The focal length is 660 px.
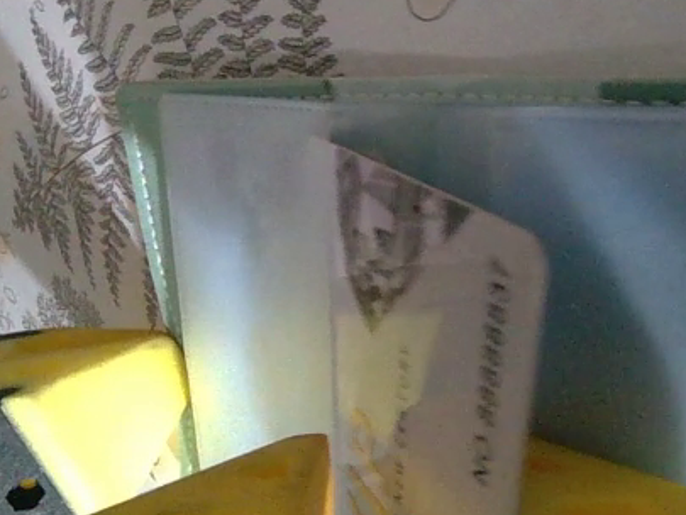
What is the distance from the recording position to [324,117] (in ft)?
0.343

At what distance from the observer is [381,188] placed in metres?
0.085

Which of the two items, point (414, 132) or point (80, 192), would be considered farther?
point (80, 192)

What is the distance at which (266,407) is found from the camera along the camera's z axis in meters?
0.134

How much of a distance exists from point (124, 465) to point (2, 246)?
126 millimetres

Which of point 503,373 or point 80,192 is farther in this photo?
point 80,192

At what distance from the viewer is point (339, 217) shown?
9.5 cm

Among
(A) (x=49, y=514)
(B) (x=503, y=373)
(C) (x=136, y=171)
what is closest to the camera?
(B) (x=503, y=373)

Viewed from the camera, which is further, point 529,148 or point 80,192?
point 80,192

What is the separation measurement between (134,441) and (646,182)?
11.3 cm

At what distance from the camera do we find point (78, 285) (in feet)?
0.643

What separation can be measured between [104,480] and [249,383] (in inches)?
1.28

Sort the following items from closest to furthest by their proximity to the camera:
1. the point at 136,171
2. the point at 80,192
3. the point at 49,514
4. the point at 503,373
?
the point at 503,373 → the point at 49,514 → the point at 136,171 → the point at 80,192

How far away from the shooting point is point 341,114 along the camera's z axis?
10.2 centimetres

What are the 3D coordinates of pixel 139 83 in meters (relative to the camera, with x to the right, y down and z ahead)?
(-0.046, -0.039, 0.151)

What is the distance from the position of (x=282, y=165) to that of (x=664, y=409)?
2.68 inches

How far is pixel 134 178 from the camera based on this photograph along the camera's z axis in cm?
16.1

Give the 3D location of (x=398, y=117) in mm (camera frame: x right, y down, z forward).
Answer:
(8, -20, 93)

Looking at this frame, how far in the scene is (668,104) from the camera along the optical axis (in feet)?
0.239

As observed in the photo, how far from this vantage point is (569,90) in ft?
0.267

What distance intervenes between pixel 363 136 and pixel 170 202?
2.49 inches

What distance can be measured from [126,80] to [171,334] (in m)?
0.060

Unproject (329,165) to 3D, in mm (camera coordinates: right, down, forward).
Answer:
(-2, -14, 96)
